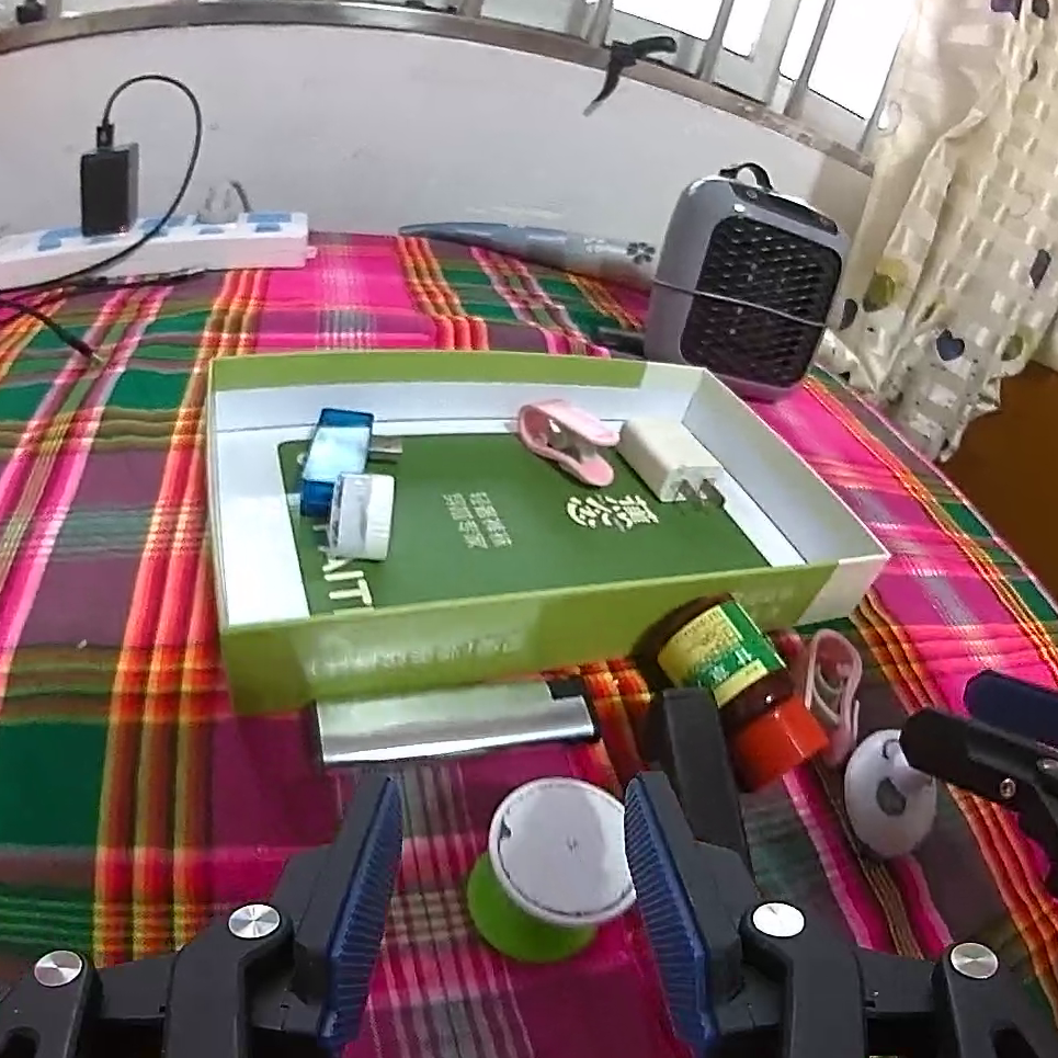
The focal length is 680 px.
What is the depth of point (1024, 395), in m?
0.812
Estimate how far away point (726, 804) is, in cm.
15.4
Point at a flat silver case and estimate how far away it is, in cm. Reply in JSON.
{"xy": [451, 728], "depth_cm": 17.5}
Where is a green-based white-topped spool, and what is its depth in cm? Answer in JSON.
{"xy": [560, 876], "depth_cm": 12.8}
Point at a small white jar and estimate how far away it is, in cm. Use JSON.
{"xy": [365, 514], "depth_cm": 20.0}
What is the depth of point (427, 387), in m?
0.277
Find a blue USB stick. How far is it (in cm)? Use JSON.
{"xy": [336, 454], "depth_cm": 23.2}
